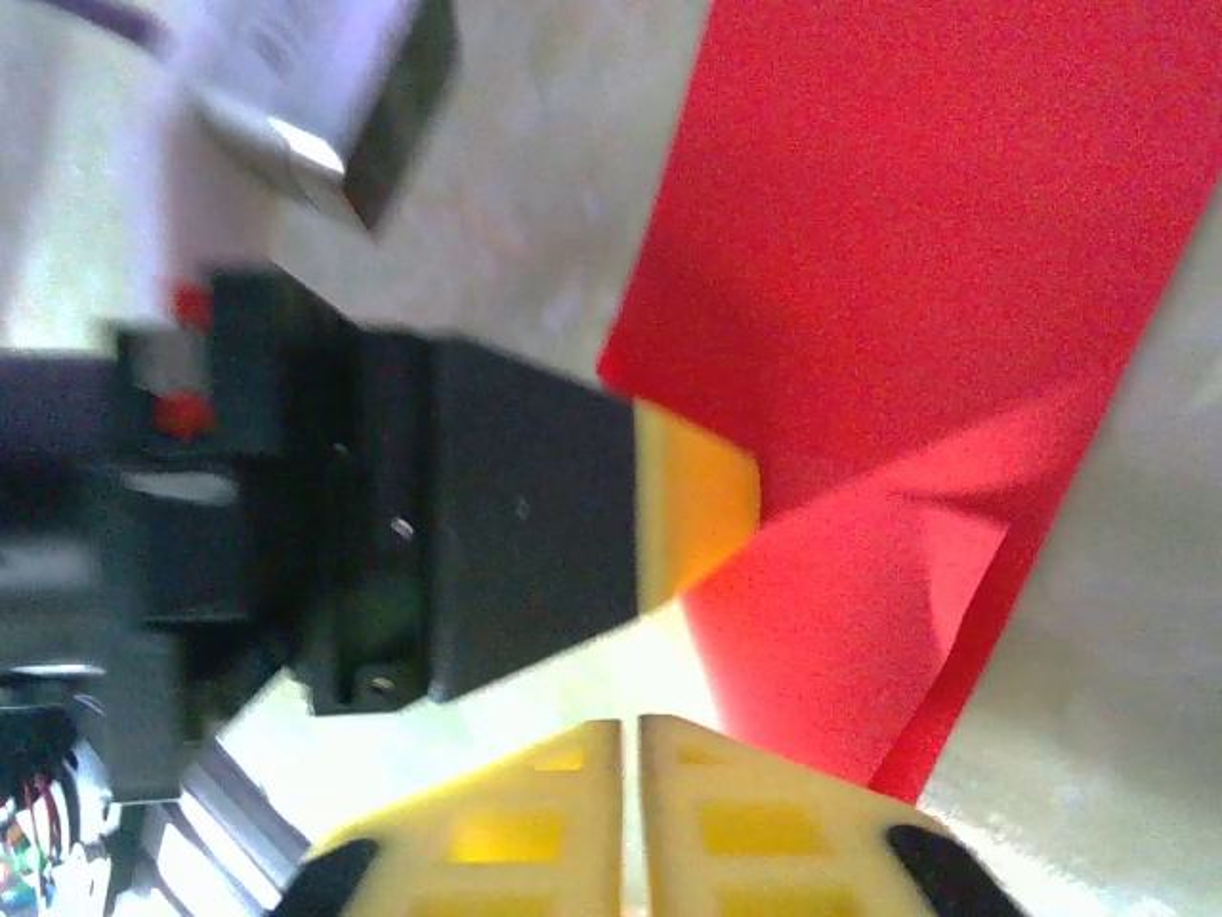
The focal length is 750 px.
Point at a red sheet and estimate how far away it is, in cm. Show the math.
Location: (927, 214)
Edge pixels: (638, 266), (1100, 413)
Size in pixels = √((1100 - 638)² + (413 - 266)²) = 485 px
True size ≈ 9.6 cm
Distance = focal length × true size / size in pixels = 750 × 9.6 / 485 = 14.8 cm
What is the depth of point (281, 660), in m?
0.12
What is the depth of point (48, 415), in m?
0.11
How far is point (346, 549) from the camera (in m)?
0.12
